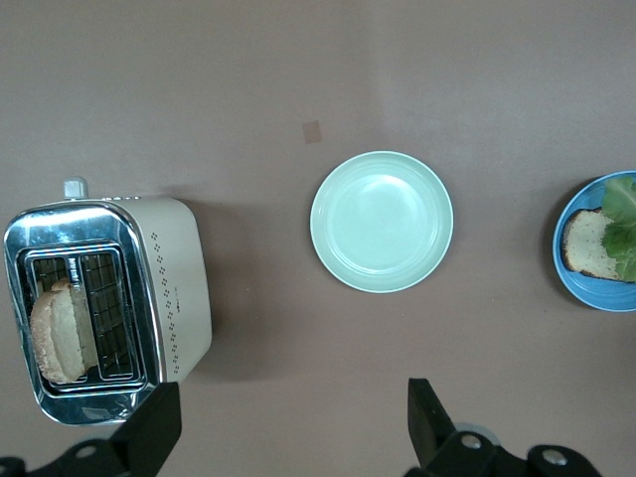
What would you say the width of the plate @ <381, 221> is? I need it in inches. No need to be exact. 8
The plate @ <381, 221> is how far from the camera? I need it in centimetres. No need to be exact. 55
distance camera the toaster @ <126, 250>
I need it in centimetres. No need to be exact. 39
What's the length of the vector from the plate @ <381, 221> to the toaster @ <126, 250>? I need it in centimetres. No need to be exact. 33
